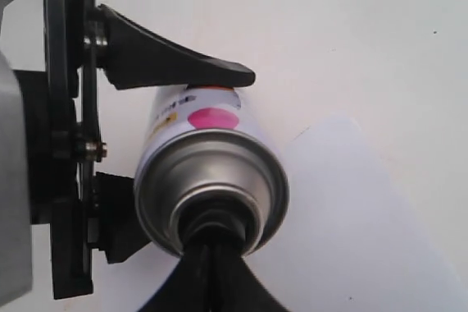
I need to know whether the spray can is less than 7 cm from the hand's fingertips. Yep.
